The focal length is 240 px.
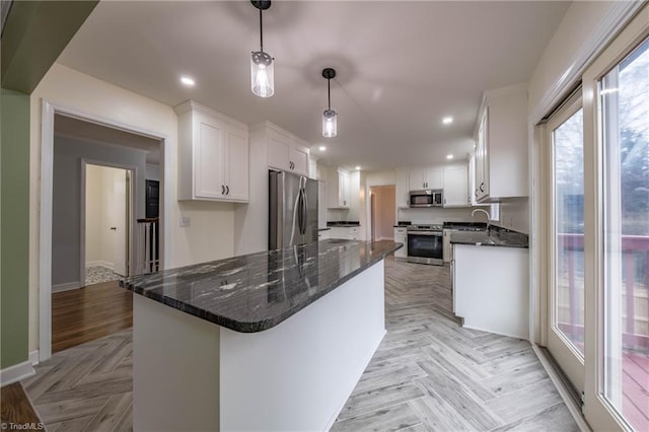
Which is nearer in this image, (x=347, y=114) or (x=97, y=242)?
(x=347, y=114)

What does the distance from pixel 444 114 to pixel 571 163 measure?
151 cm

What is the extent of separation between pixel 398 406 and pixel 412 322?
3.90 ft

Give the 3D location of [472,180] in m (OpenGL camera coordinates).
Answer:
(2.75, 0.67, -4.47)

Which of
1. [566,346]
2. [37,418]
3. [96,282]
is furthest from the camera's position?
[96,282]

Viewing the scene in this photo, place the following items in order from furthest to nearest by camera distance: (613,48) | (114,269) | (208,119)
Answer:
1. (114,269)
2. (208,119)
3. (613,48)

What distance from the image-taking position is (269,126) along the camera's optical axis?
3.21 m

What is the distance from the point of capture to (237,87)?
2307 mm

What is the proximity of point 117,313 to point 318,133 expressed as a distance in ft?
11.4

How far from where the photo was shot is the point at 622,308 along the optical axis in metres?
1.14

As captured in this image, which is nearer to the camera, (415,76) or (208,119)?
(415,76)

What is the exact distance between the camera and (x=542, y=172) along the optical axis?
2035mm

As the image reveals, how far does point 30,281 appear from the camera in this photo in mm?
1850

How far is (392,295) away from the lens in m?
3.41

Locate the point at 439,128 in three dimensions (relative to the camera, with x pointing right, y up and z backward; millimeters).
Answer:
(1630, 1242, -3396)

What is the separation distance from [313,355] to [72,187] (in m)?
5.10

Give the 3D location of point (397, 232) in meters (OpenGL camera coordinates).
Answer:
(1.83, -0.42, -6.05)

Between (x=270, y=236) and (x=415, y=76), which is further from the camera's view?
(x=270, y=236)

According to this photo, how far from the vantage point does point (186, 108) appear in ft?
8.71

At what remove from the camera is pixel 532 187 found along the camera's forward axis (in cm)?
206

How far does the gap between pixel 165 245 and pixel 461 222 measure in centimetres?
591

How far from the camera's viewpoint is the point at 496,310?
2.29 meters

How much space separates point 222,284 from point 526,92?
3007mm
